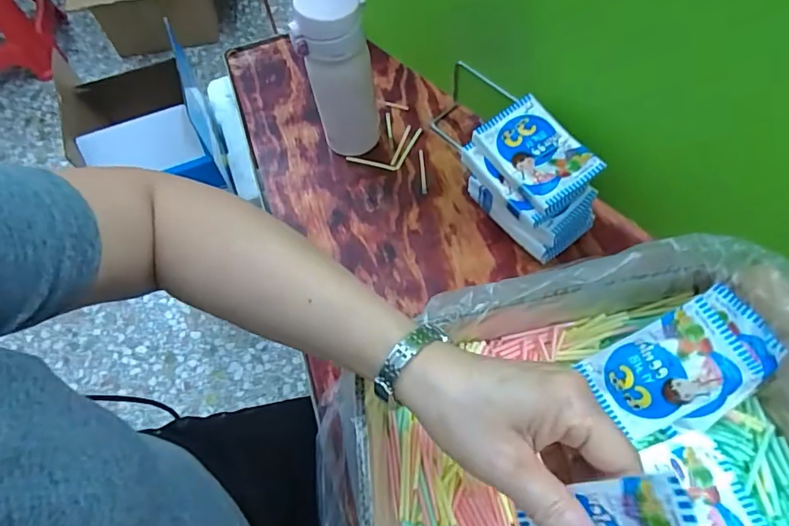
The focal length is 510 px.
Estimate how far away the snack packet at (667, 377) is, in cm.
36.8
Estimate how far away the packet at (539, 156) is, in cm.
47.2
